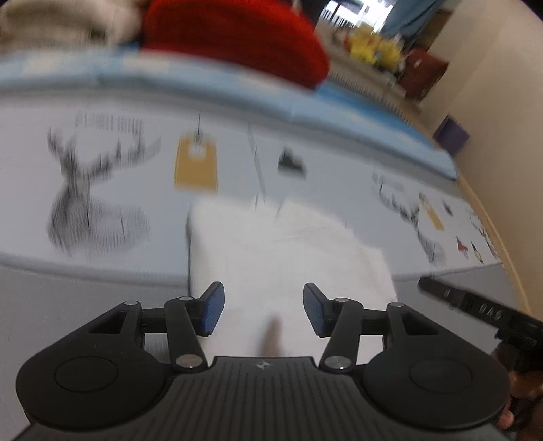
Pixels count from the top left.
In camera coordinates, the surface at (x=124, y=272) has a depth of 219 mm.
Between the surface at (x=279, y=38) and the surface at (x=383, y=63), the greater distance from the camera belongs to the surface at (x=383, y=63).
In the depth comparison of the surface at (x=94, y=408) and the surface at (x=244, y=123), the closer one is the surface at (x=94, y=408).
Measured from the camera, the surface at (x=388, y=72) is 1197 mm away.
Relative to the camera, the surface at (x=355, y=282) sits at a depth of 265 mm.
